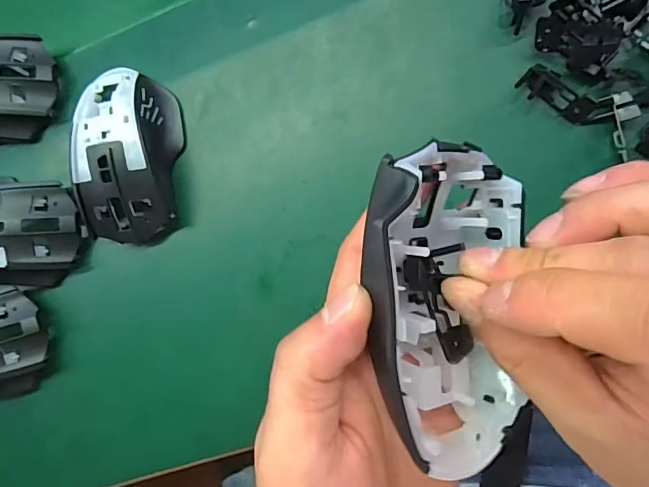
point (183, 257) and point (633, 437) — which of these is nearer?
point (633, 437)

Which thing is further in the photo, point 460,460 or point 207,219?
point 207,219

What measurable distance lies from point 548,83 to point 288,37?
0.533ft

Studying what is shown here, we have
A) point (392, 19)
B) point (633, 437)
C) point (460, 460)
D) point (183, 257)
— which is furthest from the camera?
point (183, 257)

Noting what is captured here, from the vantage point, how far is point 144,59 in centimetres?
32.6

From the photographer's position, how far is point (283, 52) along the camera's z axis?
31.4 centimetres

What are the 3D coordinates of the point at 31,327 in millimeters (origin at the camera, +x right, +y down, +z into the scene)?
(-198, 57, 326)

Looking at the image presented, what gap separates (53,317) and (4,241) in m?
0.066

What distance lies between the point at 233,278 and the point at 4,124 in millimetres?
192

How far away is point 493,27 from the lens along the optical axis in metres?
0.292

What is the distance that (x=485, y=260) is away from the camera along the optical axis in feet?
0.565

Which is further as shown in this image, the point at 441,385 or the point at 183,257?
the point at 183,257

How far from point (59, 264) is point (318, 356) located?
254 millimetres

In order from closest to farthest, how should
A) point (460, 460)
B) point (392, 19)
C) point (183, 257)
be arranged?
point (460, 460)
point (392, 19)
point (183, 257)

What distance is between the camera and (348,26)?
30.5 cm

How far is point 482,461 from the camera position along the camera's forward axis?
0.604 ft

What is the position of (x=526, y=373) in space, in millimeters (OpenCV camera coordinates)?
(68, 44, 170)

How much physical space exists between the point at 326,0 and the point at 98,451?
0.346 m

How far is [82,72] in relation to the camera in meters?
0.335

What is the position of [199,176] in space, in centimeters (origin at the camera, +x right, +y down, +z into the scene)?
(-8.6, -4.6, 33.1)

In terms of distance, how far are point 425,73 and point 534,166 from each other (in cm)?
8.6

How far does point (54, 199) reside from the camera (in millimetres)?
325

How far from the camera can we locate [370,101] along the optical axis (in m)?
0.306
